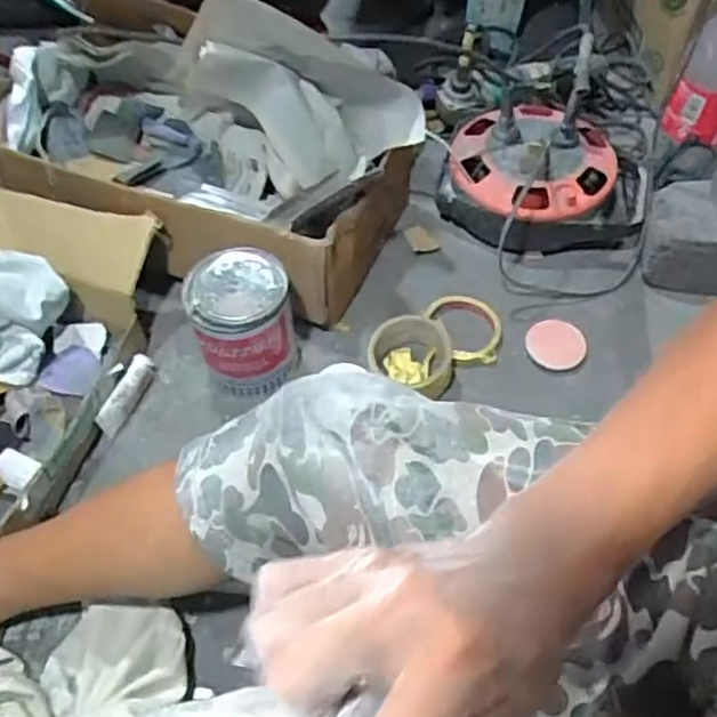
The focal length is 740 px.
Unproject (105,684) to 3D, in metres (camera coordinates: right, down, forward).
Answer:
(-0.212, 0.274, 0.618)

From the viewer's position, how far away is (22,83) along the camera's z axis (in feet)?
2.925

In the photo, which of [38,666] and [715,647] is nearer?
[715,647]

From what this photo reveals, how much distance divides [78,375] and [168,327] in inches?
4.93

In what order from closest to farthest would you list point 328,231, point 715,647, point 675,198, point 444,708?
point 444,708 → point 715,647 → point 328,231 → point 675,198

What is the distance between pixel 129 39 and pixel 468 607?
84.8cm

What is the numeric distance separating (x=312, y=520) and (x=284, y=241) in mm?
382

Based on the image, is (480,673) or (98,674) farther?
(98,674)

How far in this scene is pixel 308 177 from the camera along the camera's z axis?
34.81 inches

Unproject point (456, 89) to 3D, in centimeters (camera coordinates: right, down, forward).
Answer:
(13.2, -36.4, 99.5)

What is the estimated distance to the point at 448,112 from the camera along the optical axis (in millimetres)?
1010

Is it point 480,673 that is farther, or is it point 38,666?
point 38,666

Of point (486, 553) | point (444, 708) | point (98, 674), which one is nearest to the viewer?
point (444, 708)

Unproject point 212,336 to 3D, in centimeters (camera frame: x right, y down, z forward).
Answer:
(-14.4, -2.2, 72.6)

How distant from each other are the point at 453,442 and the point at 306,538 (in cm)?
11.7

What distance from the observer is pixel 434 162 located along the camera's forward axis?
99.0 centimetres

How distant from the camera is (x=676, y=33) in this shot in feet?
3.287

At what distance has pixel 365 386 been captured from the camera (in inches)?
19.51

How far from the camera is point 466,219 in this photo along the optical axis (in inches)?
35.93

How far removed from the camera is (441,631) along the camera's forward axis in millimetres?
236

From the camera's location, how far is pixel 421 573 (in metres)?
0.260

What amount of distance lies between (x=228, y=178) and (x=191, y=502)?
522 mm

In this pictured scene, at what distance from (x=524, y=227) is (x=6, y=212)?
57.8 centimetres
